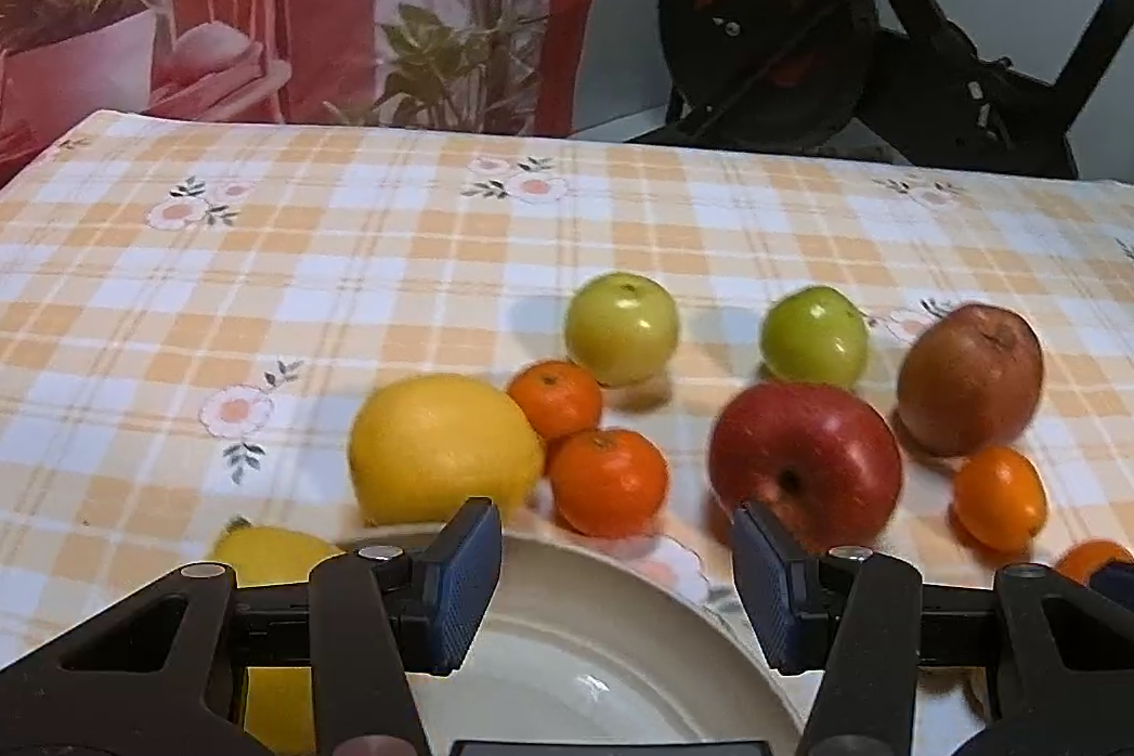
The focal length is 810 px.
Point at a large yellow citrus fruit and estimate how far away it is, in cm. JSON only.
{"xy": [434, 441], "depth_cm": 24.2}
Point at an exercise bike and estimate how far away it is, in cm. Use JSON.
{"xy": [778, 50], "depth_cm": 137.2}
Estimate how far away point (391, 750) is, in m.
0.061
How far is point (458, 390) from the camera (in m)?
0.255
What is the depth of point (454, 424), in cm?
24.6
